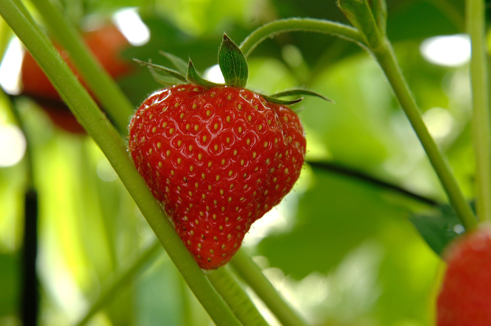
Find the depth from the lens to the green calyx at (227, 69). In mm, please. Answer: Approx. 123 mm
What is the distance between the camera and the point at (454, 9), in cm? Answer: Approx. 18.8 cm
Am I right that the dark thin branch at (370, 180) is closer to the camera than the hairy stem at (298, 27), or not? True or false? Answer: False
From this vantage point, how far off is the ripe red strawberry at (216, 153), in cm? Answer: Approx. 11.9 cm
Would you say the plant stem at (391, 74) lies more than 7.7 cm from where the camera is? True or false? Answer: True
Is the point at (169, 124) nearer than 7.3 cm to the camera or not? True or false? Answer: False
